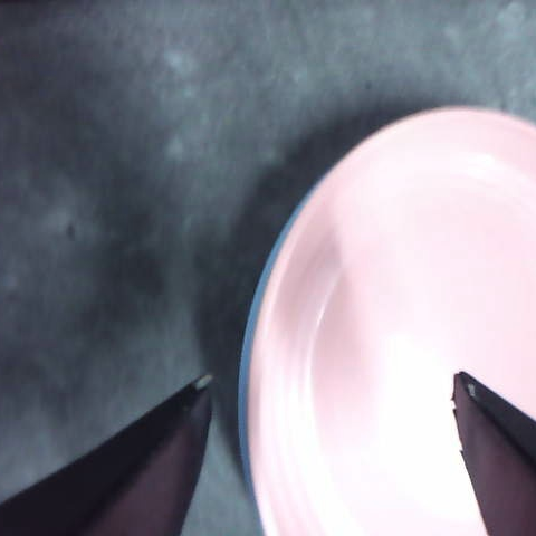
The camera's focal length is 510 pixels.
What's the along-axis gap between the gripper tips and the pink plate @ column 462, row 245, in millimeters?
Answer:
95
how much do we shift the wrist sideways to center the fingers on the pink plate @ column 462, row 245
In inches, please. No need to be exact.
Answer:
2 to the right
